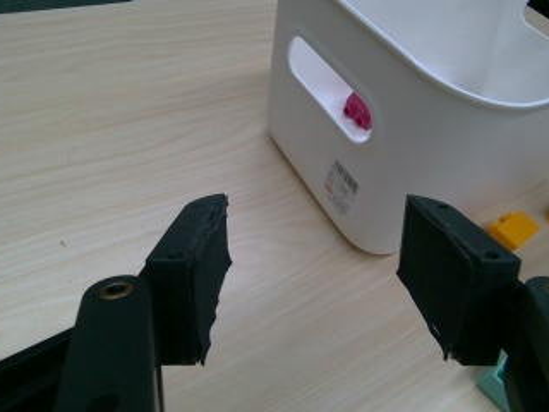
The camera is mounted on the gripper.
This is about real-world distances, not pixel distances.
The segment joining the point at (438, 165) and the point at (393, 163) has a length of 2.2 cm.
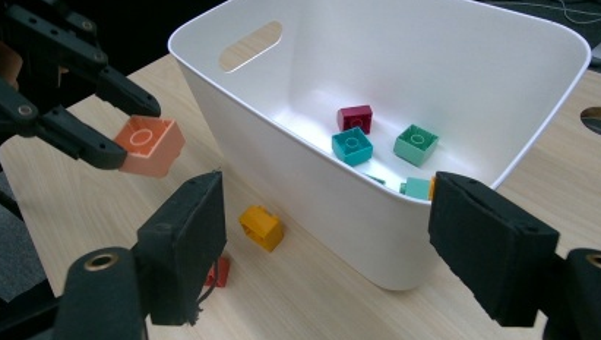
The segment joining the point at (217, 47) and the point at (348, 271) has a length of 23.3 cm.
